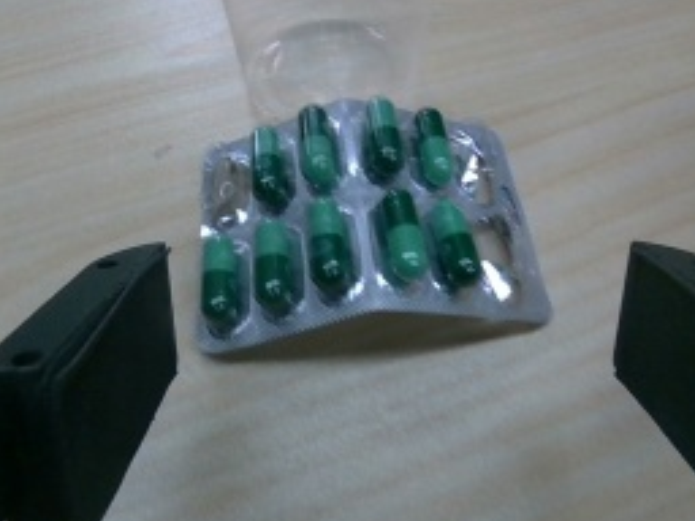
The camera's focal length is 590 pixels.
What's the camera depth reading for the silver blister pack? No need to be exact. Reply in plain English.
Seen from the camera, the silver blister pack lies at a depth of 12 cm.

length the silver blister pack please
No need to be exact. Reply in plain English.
End to end, the silver blister pack spans about 8 cm.

